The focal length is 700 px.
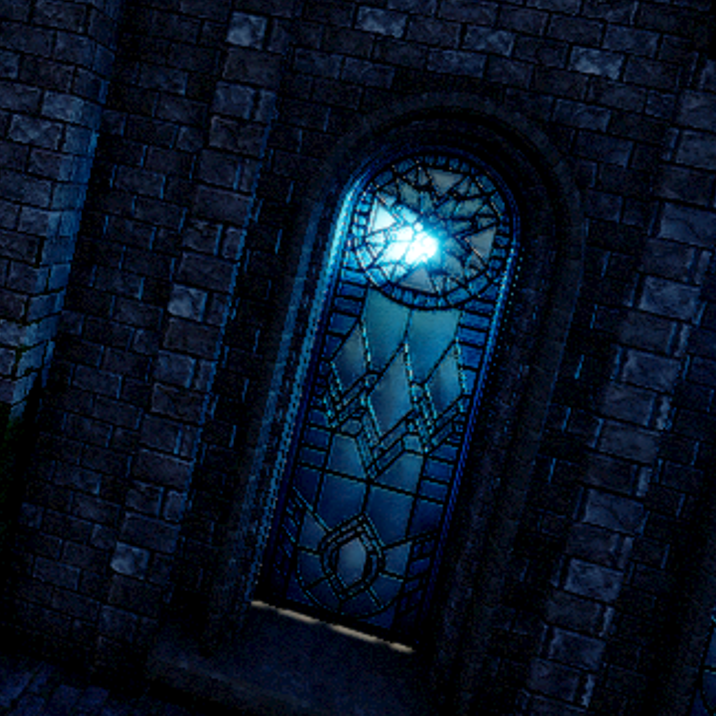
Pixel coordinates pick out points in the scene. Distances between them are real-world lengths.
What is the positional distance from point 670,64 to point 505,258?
1659 millimetres

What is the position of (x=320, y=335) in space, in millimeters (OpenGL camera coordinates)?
(-297, 190, -5399)

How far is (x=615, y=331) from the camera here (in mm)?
4915

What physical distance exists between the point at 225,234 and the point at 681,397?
127 inches

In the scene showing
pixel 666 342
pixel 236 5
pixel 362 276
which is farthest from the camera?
pixel 362 276

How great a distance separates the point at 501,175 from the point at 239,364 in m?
2.34

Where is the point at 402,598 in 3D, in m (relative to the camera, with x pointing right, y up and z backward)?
(0.30, -1.75, -5.81)

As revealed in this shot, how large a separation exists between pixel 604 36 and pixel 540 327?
6.41ft

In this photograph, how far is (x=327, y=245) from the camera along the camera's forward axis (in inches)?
189

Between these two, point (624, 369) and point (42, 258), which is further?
point (624, 369)

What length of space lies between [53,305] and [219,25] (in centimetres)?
231

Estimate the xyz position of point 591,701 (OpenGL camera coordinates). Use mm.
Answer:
(1538, -2252, -5483)

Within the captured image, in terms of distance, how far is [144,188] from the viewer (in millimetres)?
4804

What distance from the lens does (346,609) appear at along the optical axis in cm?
585

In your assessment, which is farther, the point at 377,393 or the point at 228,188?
the point at 377,393

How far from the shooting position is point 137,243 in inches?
193

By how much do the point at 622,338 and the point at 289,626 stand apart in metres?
3.21

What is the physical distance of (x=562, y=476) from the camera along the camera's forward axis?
5156 millimetres

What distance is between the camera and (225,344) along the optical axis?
5.03 m

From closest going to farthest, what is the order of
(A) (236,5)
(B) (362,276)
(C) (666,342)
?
1. (A) (236,5)
2. (C) (666,342)
3. (B) (362,276)

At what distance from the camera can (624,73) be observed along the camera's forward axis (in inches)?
180

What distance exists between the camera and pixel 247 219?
4.80 meters

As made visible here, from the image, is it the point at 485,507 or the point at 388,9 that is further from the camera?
the point at 485,507
